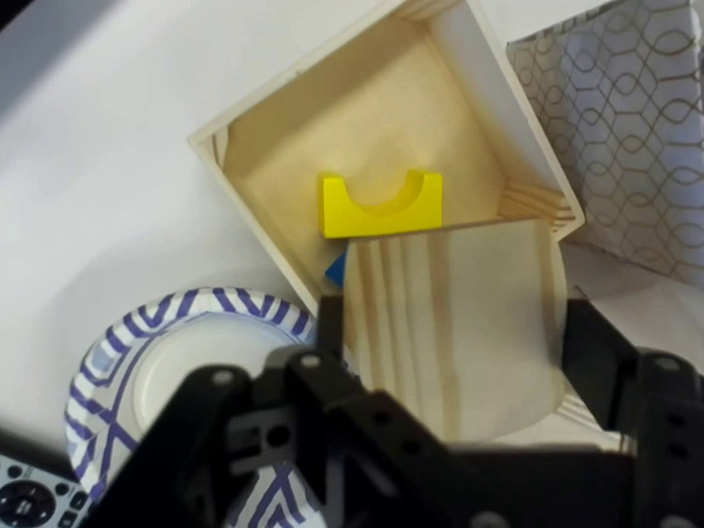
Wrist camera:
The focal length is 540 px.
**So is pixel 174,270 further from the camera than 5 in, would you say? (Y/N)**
Y

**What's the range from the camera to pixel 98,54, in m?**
around 0.25 m

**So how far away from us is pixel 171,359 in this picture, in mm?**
around 291 mm

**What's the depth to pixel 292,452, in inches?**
around 5 in

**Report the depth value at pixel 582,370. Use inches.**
around 6 in

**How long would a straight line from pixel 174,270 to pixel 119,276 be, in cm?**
around 3 cm

